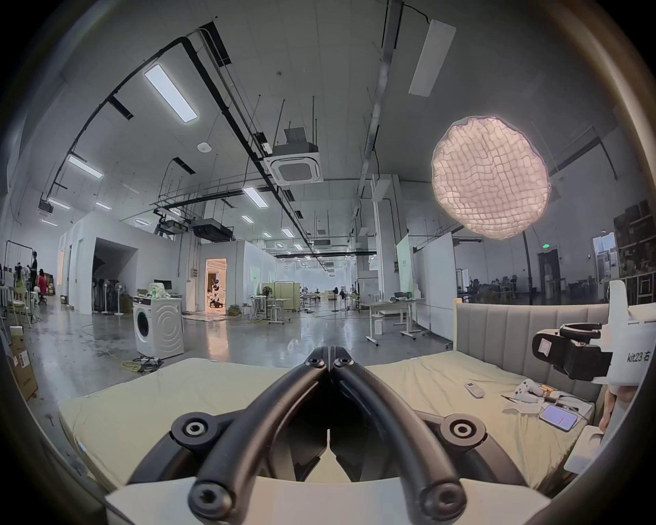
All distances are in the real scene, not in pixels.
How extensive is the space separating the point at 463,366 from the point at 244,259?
7.299 meters

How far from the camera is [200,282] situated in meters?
6.845

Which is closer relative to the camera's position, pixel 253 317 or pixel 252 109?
pixel 252 109

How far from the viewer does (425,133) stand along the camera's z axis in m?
4.280

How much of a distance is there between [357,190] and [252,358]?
22.530ft

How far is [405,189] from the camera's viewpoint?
708.1 centimetres

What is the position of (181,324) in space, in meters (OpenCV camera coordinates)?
(-2.167, 0.899, 2.255)

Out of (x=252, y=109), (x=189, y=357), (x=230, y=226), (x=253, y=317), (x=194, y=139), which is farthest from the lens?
(x=230, y=226)

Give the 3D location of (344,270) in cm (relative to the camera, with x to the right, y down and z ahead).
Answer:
(64.3, 29.0, 785.3)

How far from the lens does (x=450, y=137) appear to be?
2.893 ft

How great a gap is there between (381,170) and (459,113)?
3441mm

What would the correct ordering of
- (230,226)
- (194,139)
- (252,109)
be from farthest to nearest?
1. (230,226)
2. (194,139)
3. (252,109)

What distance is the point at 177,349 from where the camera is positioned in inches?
82.09

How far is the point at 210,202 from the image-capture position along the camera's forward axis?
704.2 cm

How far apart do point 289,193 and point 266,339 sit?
20.406ft

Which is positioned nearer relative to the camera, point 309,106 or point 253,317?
point 309,106

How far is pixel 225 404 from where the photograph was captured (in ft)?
2.053

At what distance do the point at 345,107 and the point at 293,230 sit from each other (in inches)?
214.54

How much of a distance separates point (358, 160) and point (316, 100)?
2707 millimetres

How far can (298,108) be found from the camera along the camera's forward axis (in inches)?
148.47

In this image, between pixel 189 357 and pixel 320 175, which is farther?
pixel 320 175

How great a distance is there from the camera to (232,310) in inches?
254.59

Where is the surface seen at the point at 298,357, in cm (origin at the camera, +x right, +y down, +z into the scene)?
(-45.1, 142.8, 273.0)
